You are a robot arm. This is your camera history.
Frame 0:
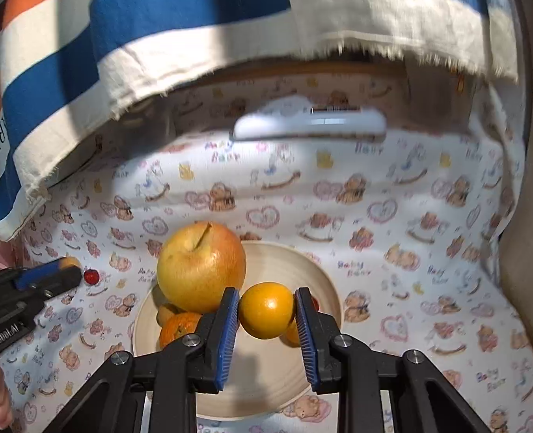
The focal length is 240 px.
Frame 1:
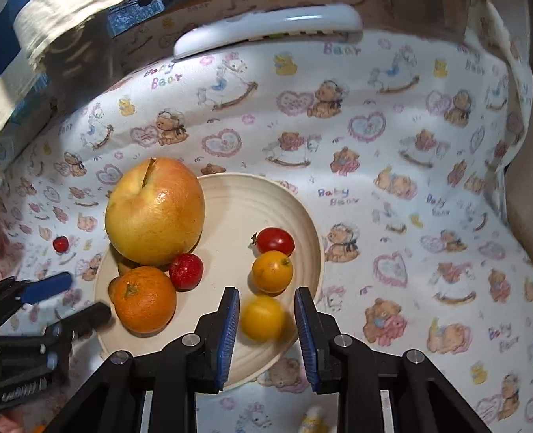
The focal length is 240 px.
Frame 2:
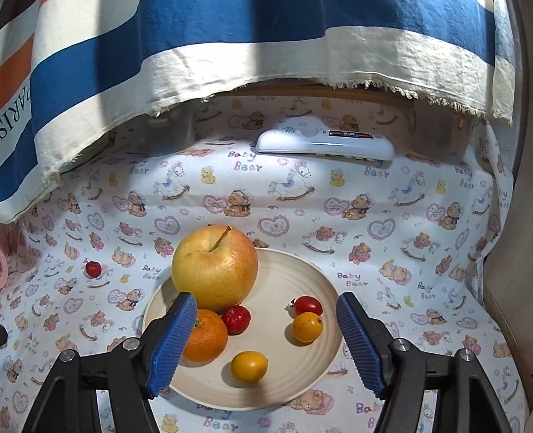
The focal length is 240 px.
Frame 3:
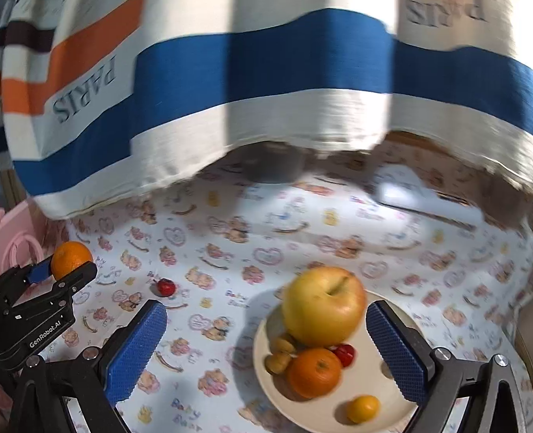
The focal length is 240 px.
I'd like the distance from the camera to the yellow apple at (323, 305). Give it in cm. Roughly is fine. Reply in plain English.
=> In this image, the depth of the yellow apple at (323, 305) is roughly 20 centimetres.
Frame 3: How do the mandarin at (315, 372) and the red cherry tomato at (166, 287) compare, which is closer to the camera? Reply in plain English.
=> From the camera's viewpoint, the closer of the mandarin at (315, 372) and the red cherry tomato at (166, 287) is the mandarin.
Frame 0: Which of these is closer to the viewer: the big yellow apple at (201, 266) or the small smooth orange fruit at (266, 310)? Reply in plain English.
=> Between the big yellow apple at (201, 266) and the small smooth orange fruit at (266, 310), the lens is nearest to the small smooth orange fruit.
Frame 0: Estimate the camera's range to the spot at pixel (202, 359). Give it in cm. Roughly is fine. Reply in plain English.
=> The distance between the lens and the spot at pixel (202, 359) is 7 centimetres.
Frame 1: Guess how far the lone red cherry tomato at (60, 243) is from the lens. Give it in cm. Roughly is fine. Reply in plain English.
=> The lone red cherry tomato at (60, 243) appears at a camera distance of 24 centimetres.
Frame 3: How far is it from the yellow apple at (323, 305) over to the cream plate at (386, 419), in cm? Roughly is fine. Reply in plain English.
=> The actual distance between the yellow apple at (323, 305) and the cream plate at (386, 419) is close to 13 centimetres.
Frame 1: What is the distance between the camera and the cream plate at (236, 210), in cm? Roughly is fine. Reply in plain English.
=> Seen from the camera, the cream plate at (236, 210) lies at a depth of 22 centimetres.
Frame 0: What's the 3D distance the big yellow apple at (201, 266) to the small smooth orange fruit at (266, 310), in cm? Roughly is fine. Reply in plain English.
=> The real-world distance between the big yellow apple at (201, 266) and the small smooth orange fruit at (266, 310) is approximately 10 centimetres.
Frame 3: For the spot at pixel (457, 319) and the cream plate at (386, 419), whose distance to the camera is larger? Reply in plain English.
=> Seen from the camera, of the spot at pixel (457, 319) and the cream plate at (386, 419) the further one is the spot at pixel (457, 319).
